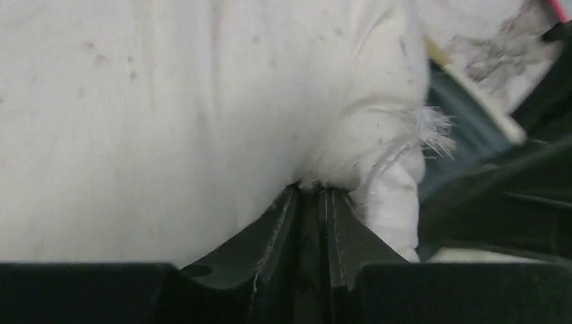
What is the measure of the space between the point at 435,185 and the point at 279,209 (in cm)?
6.4

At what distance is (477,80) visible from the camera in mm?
384

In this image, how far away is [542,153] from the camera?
12.7 centimetres

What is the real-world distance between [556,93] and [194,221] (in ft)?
0.458

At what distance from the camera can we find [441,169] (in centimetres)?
14.7

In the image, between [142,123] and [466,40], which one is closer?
[142,123]

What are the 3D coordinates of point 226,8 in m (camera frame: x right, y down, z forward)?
(-0.021, -0.056, 0.147)

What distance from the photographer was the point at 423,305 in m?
0.031

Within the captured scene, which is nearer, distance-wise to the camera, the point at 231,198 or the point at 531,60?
the point at 231,198

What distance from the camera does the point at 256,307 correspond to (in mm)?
58

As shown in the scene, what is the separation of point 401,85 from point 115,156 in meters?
0.100

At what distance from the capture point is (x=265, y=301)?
6.4cm

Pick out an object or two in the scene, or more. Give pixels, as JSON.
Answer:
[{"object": "pillow", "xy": [120, 55]}]

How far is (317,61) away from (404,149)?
0.145 feet

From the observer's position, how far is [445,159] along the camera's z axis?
0.147 metres

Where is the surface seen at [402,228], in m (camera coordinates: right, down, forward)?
(0.037, 0.021, 0.124)

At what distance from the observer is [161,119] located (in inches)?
5.60

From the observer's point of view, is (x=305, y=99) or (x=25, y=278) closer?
(x=25, y=278)
